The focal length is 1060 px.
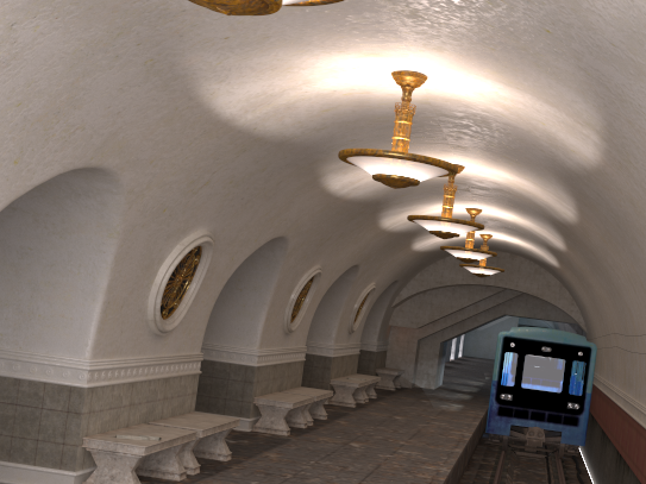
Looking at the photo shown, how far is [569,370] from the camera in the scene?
22.1 m

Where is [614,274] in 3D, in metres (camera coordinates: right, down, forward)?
(3.93, 0.42, 13.95)

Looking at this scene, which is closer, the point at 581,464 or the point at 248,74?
the point at 248,74

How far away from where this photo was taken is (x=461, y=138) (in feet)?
37.8

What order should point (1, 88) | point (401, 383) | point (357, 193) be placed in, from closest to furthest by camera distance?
1. point (1, 88)
2. point (357, 193)
3. point (401, 383)

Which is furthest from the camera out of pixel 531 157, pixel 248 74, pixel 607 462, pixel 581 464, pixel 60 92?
pixel 581 464

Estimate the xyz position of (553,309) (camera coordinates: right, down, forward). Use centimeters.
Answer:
(658, 192, 2962)

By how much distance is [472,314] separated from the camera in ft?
96.0

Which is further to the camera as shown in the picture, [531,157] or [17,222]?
[531,157]

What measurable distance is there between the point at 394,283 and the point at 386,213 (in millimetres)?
9438

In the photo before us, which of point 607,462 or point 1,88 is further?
point 607,462

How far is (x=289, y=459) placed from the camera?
13390 mm

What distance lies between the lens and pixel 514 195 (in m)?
15.0

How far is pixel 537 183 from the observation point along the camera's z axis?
41.8 ft

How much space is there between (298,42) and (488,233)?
15401 millimetres

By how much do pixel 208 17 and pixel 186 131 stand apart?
2.07 m

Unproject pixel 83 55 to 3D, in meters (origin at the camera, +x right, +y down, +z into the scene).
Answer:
(-1.48, -1.16, 6.88)

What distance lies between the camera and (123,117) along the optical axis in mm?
8051

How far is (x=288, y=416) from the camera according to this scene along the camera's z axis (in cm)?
1701

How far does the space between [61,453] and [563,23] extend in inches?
249

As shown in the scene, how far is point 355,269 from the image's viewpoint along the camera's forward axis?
2073 centimetres

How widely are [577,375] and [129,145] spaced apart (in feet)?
51.4

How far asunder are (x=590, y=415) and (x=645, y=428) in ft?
43.4
